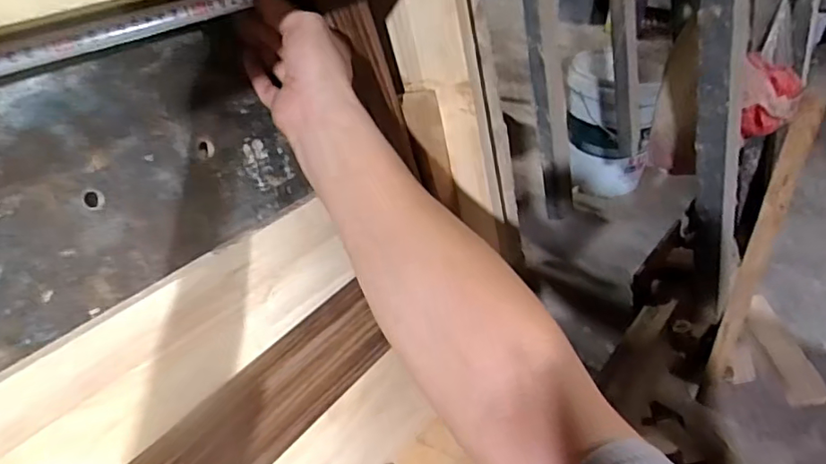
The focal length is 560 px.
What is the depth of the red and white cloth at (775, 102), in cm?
81.1
